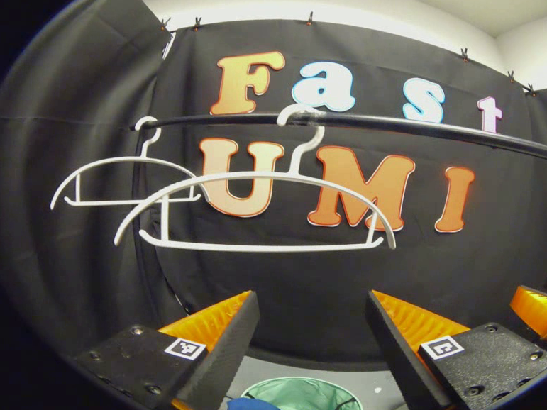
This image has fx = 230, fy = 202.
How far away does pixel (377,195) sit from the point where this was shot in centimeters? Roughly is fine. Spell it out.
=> Sixty-seven centimetres
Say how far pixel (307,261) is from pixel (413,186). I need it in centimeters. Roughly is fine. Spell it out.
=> Forty-seven centimetres
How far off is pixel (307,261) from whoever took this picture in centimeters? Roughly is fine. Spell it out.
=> Seventy-eight centimetres
